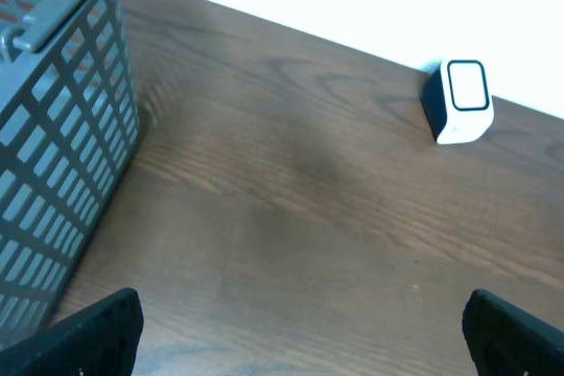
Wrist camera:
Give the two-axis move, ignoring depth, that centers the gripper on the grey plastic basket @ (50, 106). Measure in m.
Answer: It needs 0.174 m to the left and 0.020 m up.
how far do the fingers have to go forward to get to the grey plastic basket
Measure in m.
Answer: 0.165 m more.
